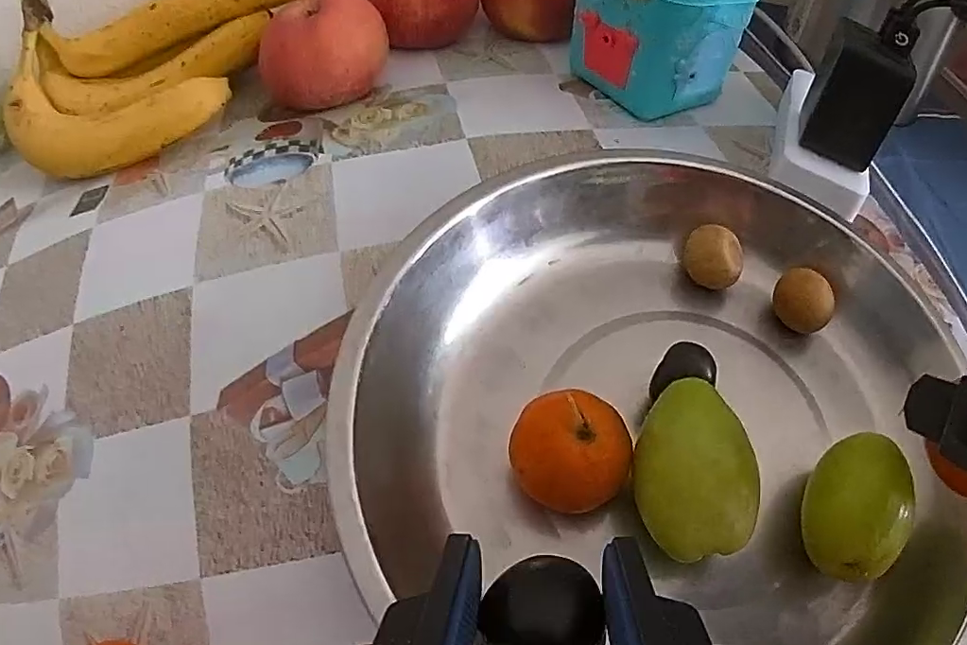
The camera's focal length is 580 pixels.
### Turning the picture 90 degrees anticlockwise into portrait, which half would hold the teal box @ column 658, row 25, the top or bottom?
top

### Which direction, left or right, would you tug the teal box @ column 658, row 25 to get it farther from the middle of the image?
right

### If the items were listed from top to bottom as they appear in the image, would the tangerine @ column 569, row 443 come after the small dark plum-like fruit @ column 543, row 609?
no

